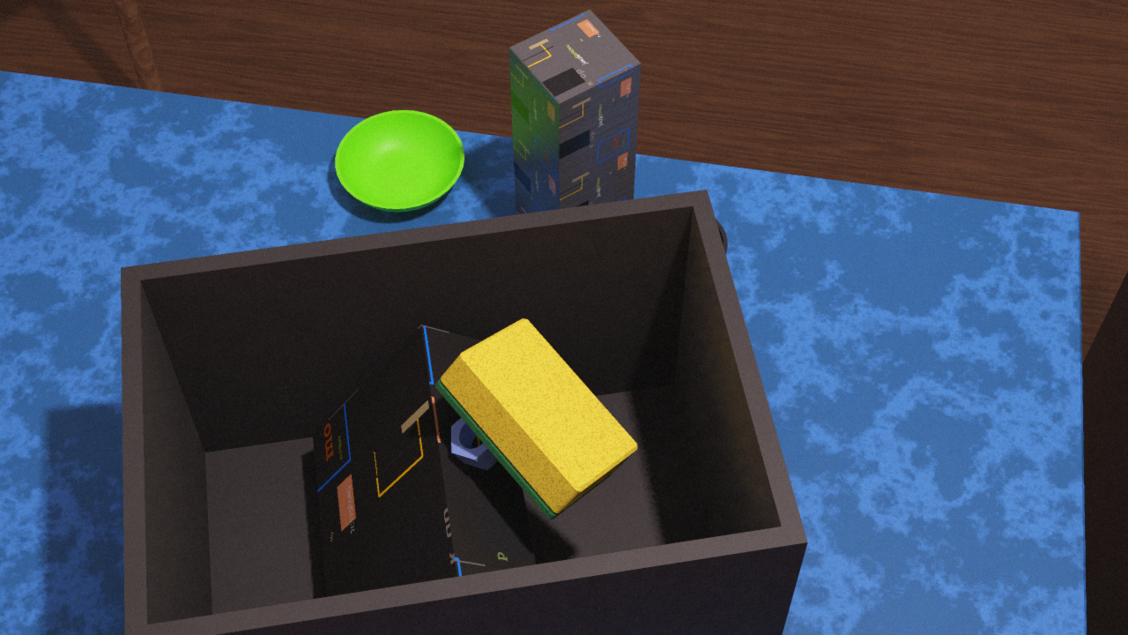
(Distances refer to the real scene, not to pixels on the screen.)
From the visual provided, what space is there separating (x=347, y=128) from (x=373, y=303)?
344mm

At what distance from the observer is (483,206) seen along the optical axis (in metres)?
1.31

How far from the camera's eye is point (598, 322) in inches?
44.04

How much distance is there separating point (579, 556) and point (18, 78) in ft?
2.22

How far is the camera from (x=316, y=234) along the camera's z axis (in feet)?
4.24

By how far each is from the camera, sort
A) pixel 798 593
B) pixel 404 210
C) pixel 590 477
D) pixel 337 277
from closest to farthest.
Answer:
pixel 590 477, pixel 337 277, pixel 798 593, pixel 404 210

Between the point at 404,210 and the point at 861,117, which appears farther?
the point at 861,117

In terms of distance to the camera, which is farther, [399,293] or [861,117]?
[861,117]

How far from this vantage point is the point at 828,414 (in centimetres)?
119.3

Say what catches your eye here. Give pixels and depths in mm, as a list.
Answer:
- box [574,116]: 1130 mm

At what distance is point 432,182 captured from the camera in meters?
1.32

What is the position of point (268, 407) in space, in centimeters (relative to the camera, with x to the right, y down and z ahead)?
(-21.3, 6.4, 113.6)

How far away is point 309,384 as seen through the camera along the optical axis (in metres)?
1.12

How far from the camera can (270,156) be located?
4.395 ft

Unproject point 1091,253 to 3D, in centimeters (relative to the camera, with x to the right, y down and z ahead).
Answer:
(70.6, -8.6, 211.2)

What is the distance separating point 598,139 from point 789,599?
388 mm

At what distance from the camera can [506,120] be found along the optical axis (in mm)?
2249

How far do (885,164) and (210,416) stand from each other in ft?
4.30
